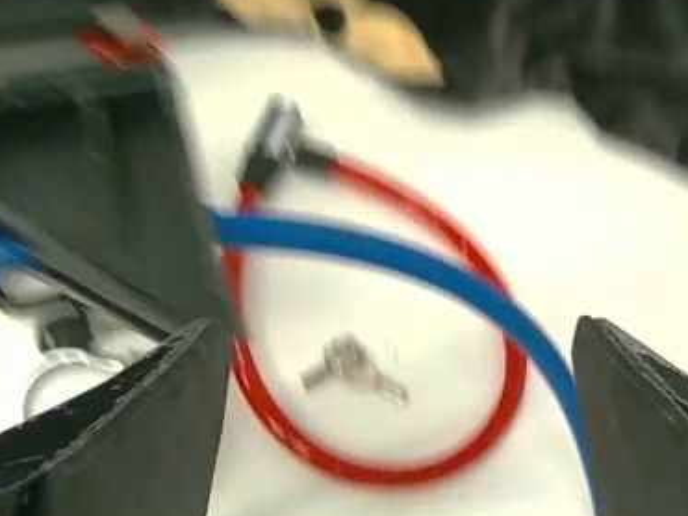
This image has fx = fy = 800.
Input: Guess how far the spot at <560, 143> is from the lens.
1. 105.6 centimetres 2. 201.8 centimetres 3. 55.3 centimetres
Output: 3
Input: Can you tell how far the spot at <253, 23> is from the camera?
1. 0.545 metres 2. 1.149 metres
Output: 1
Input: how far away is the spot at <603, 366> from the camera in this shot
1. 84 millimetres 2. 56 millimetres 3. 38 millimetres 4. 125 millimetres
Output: 4
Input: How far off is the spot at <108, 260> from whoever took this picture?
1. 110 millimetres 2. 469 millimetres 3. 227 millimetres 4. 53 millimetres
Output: 3
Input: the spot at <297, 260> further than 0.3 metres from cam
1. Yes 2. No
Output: 1
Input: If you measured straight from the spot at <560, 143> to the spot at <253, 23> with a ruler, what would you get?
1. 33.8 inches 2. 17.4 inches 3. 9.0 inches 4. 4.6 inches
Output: 3
